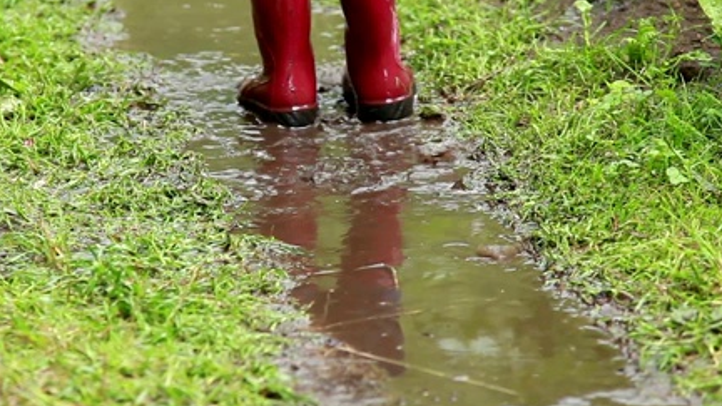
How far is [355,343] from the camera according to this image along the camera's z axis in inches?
216

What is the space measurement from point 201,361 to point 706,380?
0.91 metres

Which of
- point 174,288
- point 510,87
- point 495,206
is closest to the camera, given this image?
point 174,288

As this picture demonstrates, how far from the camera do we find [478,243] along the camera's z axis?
6.39 m

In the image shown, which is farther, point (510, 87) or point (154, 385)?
point (510, 87)

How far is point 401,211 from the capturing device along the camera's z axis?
6.80 meters

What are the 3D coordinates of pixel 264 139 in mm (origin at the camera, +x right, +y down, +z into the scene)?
(-270, -179, 7877)

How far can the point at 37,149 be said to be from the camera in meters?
7.42

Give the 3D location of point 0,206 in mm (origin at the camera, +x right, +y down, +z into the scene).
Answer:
(-858, 8, 6673)

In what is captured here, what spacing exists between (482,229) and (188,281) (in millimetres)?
925

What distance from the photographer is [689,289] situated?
18.6 feet

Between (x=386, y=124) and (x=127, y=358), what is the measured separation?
301cm

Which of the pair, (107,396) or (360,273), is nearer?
(107,396)

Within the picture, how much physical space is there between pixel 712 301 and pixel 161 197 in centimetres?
180

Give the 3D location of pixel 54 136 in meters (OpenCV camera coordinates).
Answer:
(-0.82, -0.18, 7.51)

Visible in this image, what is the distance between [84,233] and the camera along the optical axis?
21.1ft

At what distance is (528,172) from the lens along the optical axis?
7083 mm

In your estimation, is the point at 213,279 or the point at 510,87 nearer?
the point at 213,279

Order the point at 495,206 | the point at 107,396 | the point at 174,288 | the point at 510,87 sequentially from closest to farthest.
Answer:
the point at 107,396 < the point at 174,288 < the point at 495,206 < the point at 510,87

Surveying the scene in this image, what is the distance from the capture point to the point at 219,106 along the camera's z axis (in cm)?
841

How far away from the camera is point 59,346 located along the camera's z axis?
17.0 feet

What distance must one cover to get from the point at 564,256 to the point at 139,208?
1155 mm

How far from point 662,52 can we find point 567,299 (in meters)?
2.49
